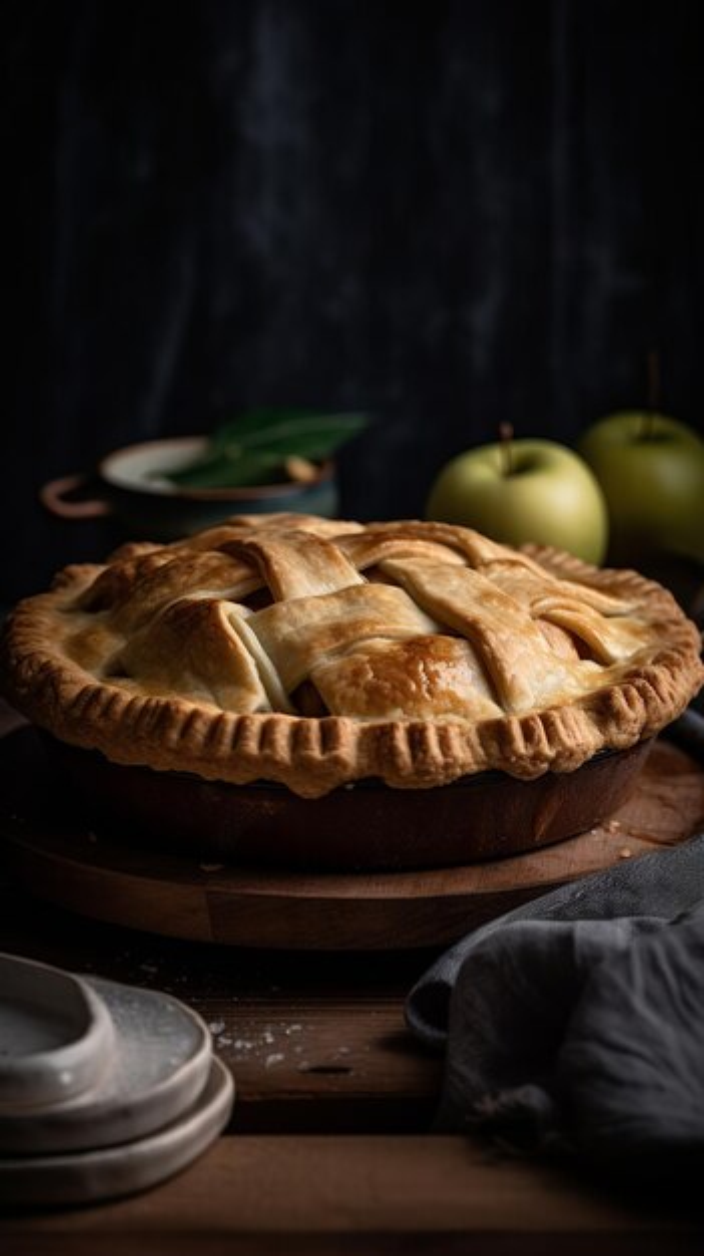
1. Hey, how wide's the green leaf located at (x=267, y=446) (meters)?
I'd put it at 0.035 meters.
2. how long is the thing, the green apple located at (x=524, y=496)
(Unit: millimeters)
75 millimeters end to end.
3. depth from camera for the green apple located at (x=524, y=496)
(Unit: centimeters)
I'd say 113.9 centimeters.
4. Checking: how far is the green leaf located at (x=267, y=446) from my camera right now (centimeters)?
The green leaf located at (x=267, y=446) sits about 125.4 centimeters away.
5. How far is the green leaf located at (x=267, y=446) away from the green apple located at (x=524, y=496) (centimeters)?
16.5 centimeters
